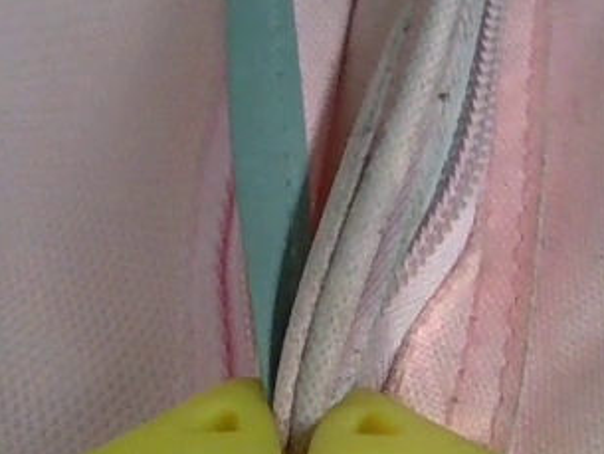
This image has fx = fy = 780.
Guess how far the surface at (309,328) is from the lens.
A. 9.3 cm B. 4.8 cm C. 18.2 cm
A.
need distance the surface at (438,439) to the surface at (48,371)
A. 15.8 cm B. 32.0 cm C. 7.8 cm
C.
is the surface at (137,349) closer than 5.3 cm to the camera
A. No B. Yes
A.
